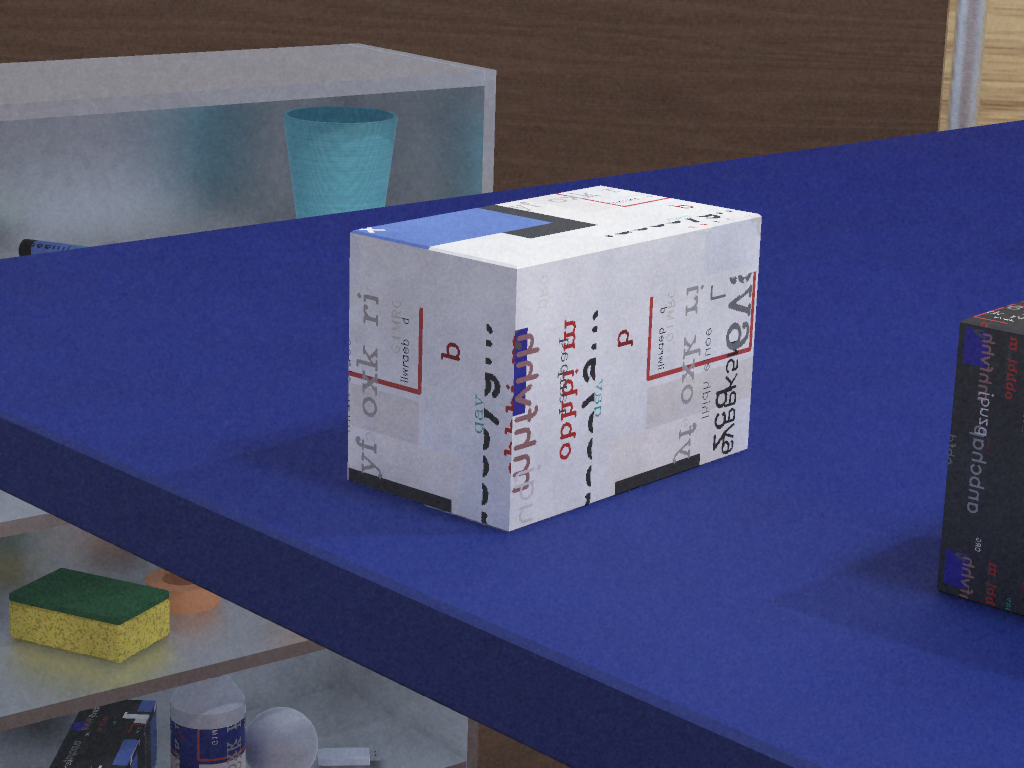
When you look at this picture and think about how far things are from the camera, which would you say is nearer, the box at pixel x=549, y=351 or point x=129, y=715? Answer in JSON. -> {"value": "box at pixel x=549, y=351"}
Distance from the box at pixel x=549, y=351 to point x=406, y=603, in millimeters? Answer in JSON. -> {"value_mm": 90}
what depth is point x=588, y=190 at
Answer in millimeters. Answer in JSON. -> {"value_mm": 732}
distance from camera to point x=543, y=9, in millimeters? Answer in JSON. -> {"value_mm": 3060}
Point x=756, y=387 is less than 1000 mm from camera, true? Answer in JSON. -> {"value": true}
How far does the camera sit from point x=228, y=547, in millimeters? Answer in JSON. -> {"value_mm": 649}
What's the camera depth reading for point x=406, y=603, in millimeters? Answer in JSON. -> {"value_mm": 589}
